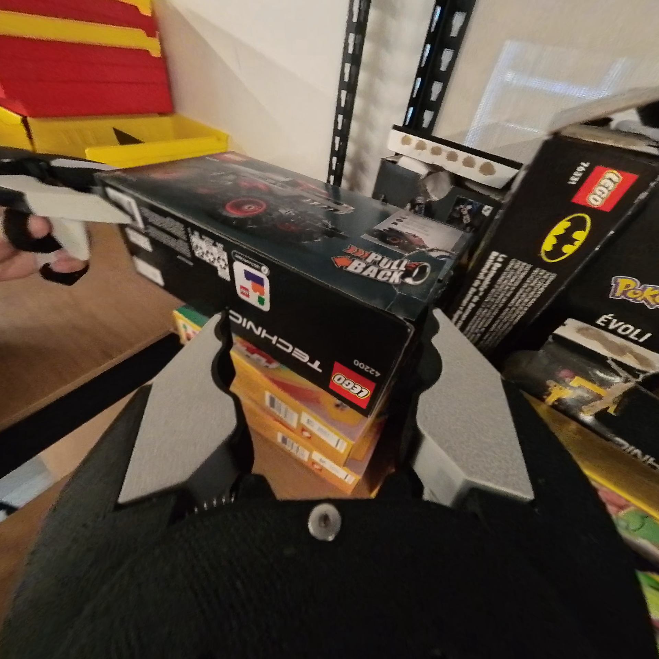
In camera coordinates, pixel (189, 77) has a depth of 59.0 centimeters.
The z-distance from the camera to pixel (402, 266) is 16.3 centimeters.
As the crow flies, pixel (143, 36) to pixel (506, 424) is 86.5 centimeters.
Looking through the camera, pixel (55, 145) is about 54.9 centimeters away.
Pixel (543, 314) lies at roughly 16.5 centimeters from the camera.
